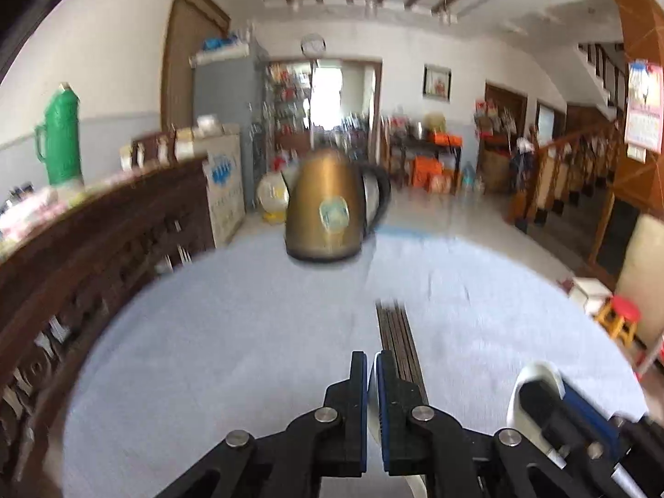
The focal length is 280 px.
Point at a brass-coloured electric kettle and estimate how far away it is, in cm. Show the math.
Position in the image: (329, 211)
Edges: (333, 261), (343, 154)
Apparent size = sqrt((343 - 333)^2 + (261 - 154)^2) = 107 px
True size: about 19.5 cm
Distance = focal length * true size / apparent size = 280 * 19.5 / 107 = 51.0 cm
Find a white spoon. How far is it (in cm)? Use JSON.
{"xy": [535, 376], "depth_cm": 12.1}
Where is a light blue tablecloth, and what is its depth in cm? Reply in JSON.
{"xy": [230, 339], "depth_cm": 33.1}
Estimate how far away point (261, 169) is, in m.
2.755
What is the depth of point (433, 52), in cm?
325.5
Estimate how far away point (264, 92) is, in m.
2.616
